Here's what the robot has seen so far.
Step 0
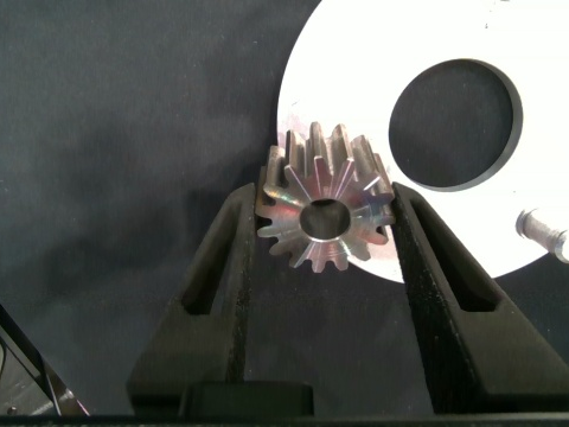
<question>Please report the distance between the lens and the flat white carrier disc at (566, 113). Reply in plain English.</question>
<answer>I'd estimate 14.3 cm.</answer>
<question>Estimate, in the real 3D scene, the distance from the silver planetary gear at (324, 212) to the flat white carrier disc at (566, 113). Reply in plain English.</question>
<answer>approx 10.4 cm</answer>
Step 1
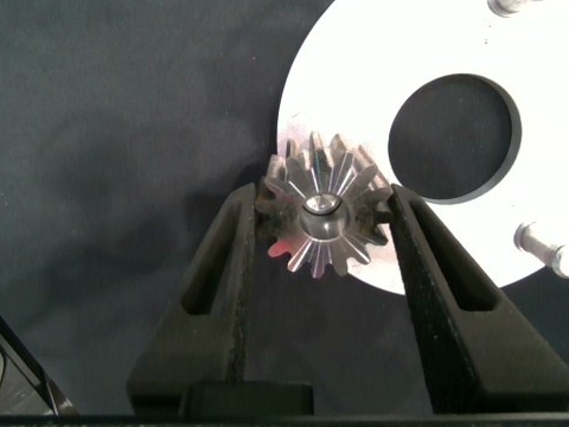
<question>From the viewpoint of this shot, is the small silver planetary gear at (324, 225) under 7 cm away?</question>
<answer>no</answer>
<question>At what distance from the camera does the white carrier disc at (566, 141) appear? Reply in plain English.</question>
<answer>About 14.5 cm.</answer>
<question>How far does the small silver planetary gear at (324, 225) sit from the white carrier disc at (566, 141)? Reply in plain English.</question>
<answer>It comes to 10.4 cm.</answer>
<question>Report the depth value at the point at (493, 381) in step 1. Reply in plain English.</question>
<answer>Somewhere near 6.3 cm.</answer>
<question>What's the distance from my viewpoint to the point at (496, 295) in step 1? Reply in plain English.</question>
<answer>It's roughly 7.8 cm from the lens.</answer>
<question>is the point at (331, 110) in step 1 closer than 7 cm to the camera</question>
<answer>no</answer>
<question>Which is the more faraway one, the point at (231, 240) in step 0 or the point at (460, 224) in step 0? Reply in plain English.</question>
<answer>The point at (460, 224) in step 0, it's more distant.</answer>
